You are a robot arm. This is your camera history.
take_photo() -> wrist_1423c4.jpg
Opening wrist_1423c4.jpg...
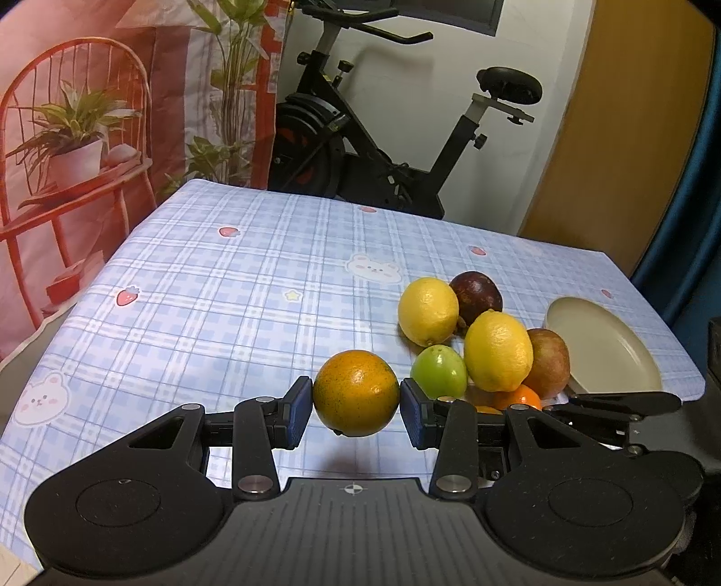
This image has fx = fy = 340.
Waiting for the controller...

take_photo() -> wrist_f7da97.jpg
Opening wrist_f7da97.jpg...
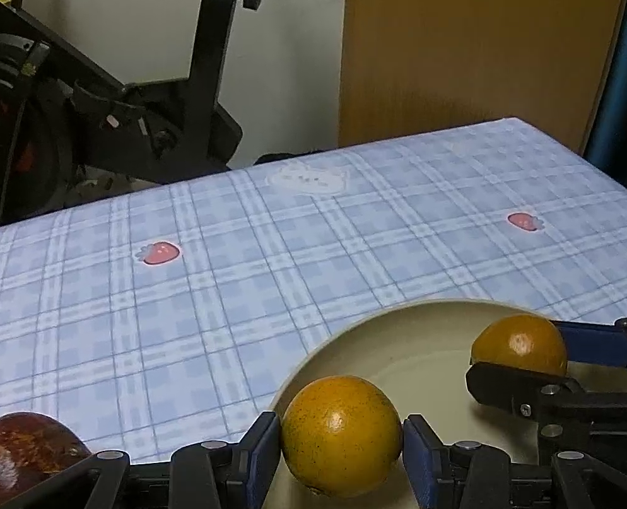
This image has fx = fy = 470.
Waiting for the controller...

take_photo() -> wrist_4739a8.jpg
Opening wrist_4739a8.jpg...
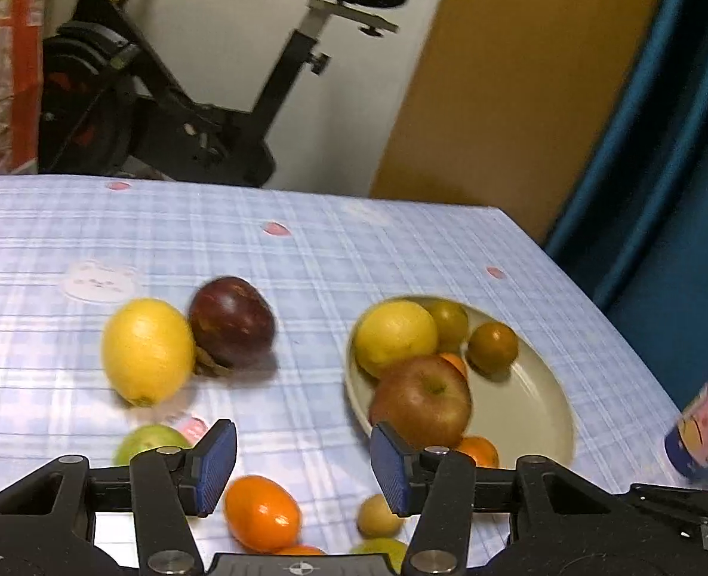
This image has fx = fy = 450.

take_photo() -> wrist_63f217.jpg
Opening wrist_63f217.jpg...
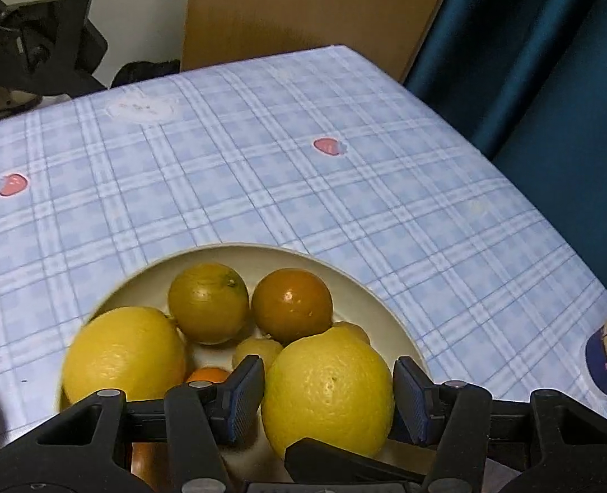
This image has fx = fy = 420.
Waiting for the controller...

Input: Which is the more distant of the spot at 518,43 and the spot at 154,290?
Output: The spot at 518,43 lies farther out.
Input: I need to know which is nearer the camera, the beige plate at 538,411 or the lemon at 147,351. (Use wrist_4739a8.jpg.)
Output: The lemon is in front.
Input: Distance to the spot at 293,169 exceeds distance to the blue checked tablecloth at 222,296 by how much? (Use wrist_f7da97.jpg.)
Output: 11.6 cm, approximately.
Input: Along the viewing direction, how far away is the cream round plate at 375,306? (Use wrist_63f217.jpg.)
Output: It's about 23.6 cm away.
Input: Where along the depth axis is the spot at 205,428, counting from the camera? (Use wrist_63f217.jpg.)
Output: Maybe 7.9 cm.
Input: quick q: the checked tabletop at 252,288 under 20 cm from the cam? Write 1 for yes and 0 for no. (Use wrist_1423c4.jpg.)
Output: 0
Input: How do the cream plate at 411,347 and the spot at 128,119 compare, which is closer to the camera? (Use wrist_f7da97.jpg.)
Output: That's the cream plate at 411,347.
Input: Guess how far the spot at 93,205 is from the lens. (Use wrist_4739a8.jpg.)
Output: I'd estimate 36.9 cm.
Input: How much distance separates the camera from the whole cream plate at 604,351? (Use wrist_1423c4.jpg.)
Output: Its depth is about 33.9 cm.
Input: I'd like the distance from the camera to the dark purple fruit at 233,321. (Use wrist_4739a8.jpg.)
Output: Depth: 25.0 cm.
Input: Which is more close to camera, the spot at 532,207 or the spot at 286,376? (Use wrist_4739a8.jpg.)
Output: It's the spot at 286,376.
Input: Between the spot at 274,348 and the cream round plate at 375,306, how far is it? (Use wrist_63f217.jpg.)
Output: I get 7.0 cm.
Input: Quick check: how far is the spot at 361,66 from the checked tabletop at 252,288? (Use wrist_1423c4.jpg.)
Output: Around 122.6 cm.
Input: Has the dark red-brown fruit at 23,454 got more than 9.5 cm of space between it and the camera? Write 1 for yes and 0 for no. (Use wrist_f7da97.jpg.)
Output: 1
